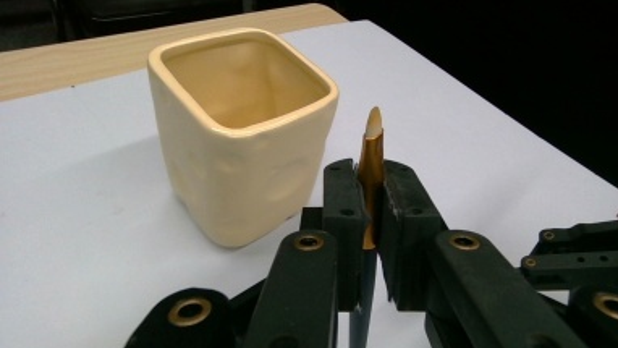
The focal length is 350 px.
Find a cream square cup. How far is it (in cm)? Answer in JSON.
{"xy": [246, 97], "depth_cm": 24.9}
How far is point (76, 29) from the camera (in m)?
0.80
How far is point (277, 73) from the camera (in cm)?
23.3
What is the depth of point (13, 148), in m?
0.25
